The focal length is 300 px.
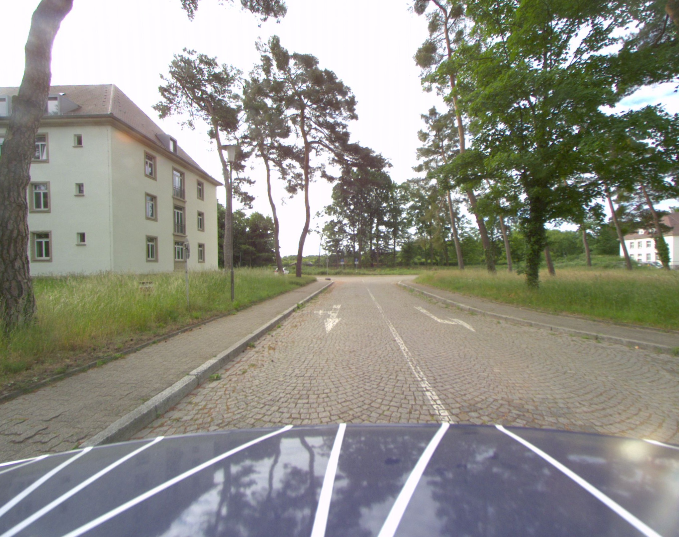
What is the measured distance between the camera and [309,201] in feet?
89.1

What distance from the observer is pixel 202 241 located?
34.2 m

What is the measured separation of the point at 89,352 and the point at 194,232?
30197mm

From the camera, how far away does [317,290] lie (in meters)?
19.7

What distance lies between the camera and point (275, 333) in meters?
7.76

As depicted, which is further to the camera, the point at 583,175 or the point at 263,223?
the point at 263,223

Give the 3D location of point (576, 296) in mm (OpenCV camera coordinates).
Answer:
(7219, 871, 9169)

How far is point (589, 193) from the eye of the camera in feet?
34.2

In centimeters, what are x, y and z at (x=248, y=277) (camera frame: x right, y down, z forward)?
(-477, 45, 1588)

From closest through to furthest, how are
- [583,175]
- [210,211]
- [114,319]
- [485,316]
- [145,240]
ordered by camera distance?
[114,319], [485,316], [583,175], [145,240], [210,211]

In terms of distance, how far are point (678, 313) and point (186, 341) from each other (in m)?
11.0

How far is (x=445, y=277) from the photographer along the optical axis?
19.4 metres

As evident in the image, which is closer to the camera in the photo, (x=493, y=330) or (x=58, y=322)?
(x=58, y=322)

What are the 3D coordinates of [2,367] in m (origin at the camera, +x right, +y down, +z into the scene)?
(-4.56, 1.34, 4.16)

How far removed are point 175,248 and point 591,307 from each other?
30870mm

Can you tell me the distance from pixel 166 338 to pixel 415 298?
11.6 m

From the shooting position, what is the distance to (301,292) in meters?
18.3

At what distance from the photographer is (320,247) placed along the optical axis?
80.1 metres

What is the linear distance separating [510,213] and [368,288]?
1102 centimetres

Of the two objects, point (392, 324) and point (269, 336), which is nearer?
point (269, 336)

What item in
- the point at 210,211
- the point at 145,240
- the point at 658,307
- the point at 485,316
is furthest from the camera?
the point at 210,211

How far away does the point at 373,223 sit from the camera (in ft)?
259

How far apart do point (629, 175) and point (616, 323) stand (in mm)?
4967
